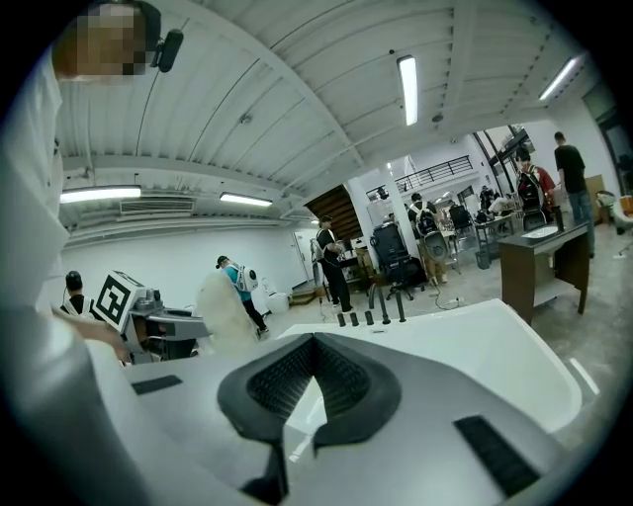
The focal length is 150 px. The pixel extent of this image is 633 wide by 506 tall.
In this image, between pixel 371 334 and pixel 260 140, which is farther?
pixel 260 140

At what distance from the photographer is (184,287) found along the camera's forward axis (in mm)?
2367

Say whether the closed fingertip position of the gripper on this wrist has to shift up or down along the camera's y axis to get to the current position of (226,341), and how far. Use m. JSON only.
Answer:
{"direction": "down", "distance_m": 0.069}

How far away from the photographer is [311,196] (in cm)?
365.7

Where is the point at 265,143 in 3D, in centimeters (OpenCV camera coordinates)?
(-72.9, -169.1, 179.9)

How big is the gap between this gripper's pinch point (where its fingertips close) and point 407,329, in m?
0.87

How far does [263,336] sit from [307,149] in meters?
3.39

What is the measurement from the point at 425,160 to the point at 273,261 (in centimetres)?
955.3

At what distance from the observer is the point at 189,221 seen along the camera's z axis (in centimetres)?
235.4

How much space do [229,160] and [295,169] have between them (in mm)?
1281

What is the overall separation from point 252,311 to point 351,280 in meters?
2.15

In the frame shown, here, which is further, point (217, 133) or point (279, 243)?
point (279, 243)

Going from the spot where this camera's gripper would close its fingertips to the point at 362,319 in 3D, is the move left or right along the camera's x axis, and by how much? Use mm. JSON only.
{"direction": "right", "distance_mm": 705}

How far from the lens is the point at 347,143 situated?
2.08m

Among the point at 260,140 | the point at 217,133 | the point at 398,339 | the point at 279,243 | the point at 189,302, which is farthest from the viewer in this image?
the point at 279,243

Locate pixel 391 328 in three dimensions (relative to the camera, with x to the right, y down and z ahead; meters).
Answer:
(0.438, 0.398, 0.775)

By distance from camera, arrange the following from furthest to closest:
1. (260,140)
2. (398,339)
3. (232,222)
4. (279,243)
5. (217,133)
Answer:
1. (279,243)
2. (232,222)
3. (260,140)
4. (217,133)
5. (398,339)

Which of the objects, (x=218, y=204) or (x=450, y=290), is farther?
(x=218, y=204)

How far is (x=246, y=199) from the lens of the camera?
8.315 feet

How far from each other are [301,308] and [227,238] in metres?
2.53

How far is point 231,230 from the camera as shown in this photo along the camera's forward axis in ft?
11.70

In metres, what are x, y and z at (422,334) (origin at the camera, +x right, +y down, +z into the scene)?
(0.585, 0.408, 0.670)

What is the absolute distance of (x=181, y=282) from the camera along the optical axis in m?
2.34

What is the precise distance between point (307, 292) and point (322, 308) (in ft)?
4.10

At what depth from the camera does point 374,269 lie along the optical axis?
342.4 cm

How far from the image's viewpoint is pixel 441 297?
1.74 m

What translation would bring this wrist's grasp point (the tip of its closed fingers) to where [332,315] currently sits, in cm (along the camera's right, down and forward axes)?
(31.4, 95.4, 250.3)
